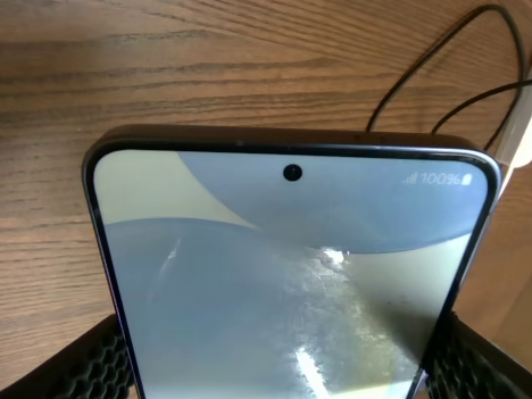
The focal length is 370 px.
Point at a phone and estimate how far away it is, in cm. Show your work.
Position in the image: (287, 248)
Endpoints: (105, 267), (467, 267)
Span in the image = 467 − 105 = 362 px
Physical span ≈ 7.3 cm
Distance from the camera = focal length × physical span ÷ span in the image = 370 × 7.3 ÷ 362 = 7.5 cm
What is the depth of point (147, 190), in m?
0.064
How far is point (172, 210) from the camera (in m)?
0.066
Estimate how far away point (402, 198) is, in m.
0.066
